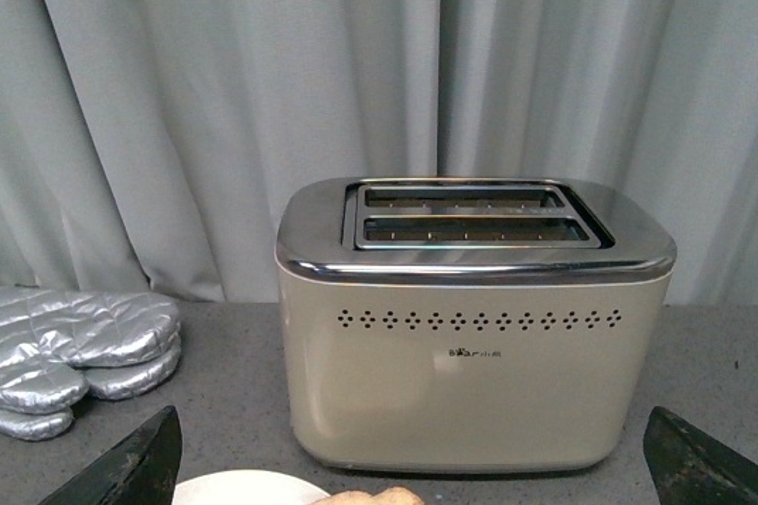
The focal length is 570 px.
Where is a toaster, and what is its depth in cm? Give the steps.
Location: (470, 317)
Endpoints: (282, 324), (654, 324)
Size in the image = 654 - 282 = 372 px
Real size ≈ 23.1 cm
Depth = focal length × real size / size in the image = 570 × 23.1 / 372 = 35.4 cm
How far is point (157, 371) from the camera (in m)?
0.507
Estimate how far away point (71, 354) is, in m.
0.495
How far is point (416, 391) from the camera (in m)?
0.367
